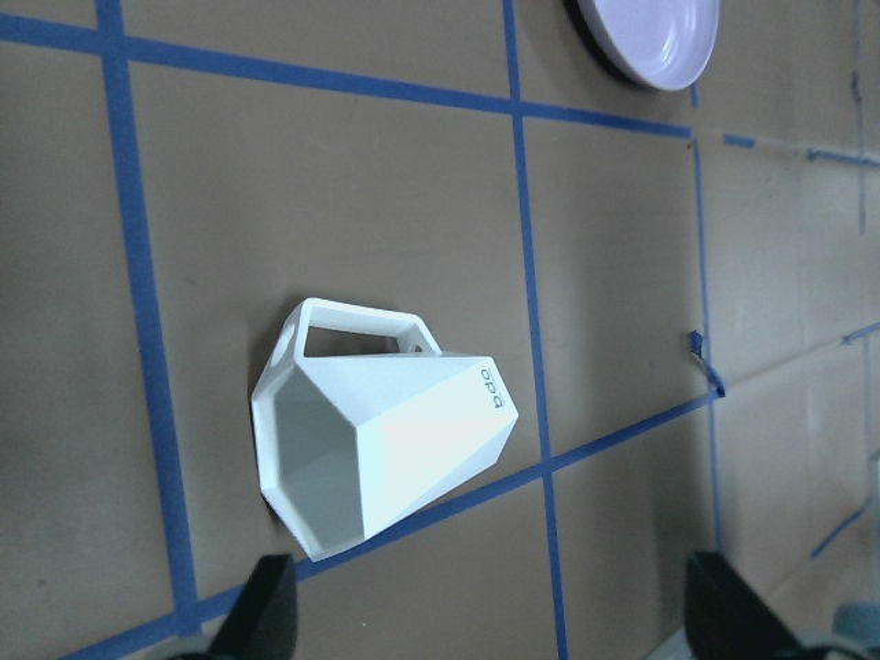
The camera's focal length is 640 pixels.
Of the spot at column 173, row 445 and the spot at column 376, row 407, the spot at column 173, row 445 is lower.
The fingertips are 162 millimetres off the tabletop.
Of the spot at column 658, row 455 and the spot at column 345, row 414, the spot at column 658, row 455 is lower.
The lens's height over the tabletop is 273 millimetres.
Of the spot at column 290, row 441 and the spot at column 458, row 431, the spot at column 458, row 431 is higher.
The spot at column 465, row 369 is 57 millimetres above the tabletop.
